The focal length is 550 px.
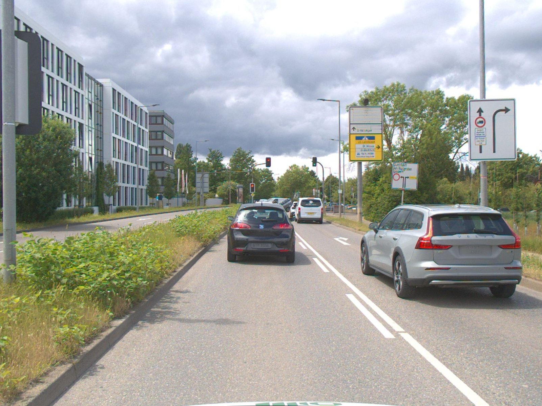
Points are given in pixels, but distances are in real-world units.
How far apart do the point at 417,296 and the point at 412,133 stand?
45802 millimetres

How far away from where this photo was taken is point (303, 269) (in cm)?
1251

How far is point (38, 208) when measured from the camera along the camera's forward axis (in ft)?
97.1

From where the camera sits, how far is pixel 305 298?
8.73m

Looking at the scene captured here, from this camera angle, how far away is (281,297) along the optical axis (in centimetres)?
880

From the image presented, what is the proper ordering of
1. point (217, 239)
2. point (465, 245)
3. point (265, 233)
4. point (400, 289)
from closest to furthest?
point (465, 245)
point (400, 289)
point (265, 233)
point (217, 239)

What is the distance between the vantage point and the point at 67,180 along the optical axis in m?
31.1

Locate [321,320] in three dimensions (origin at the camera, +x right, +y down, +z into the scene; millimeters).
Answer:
(660, 1467, 7179)

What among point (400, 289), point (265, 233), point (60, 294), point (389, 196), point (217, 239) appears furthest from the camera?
point (389, 196)

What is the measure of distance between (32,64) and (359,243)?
14.9 metres

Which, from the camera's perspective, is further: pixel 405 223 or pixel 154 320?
pixel 405 223

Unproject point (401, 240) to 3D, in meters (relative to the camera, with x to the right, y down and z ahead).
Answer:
(2.20, 0.60, 9.22)

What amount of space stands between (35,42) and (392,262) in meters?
6.63

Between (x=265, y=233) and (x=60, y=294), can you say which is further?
(x=265, y=233)

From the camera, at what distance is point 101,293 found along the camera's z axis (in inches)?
256

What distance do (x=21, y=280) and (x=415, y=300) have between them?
5776mm

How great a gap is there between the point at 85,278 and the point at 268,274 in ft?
17.1

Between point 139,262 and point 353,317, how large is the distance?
300cm

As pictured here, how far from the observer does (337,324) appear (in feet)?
22.8

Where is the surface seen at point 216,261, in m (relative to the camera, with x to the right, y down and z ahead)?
(-1.39, 1.41, 13.92)

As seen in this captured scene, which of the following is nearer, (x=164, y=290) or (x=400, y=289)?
(x=164, y=290)

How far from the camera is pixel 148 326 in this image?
6754 mm

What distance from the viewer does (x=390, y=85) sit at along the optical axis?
53.8m
